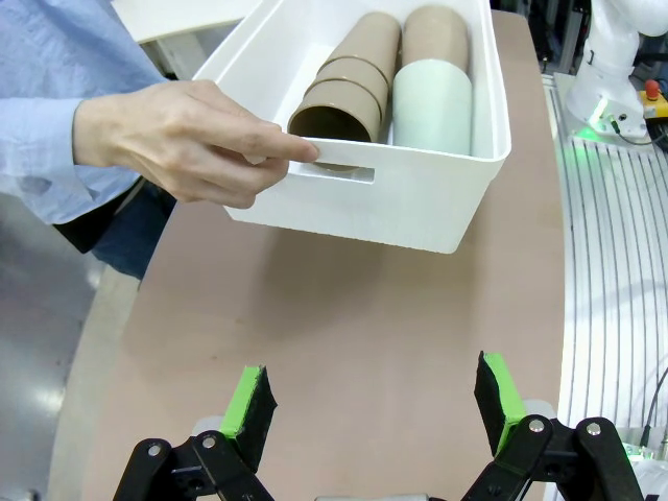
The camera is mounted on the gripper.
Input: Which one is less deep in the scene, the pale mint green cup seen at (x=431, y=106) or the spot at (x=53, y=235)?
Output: The pale mint green cup seen at (x=431, y=106)
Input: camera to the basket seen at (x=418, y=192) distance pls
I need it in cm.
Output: 27.6cm
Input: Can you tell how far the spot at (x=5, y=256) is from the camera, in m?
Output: 2.016m
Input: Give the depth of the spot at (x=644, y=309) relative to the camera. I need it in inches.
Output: 20.1in
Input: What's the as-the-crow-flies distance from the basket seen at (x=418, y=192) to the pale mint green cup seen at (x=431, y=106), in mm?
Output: 96mm
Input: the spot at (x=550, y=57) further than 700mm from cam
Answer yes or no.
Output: Yes
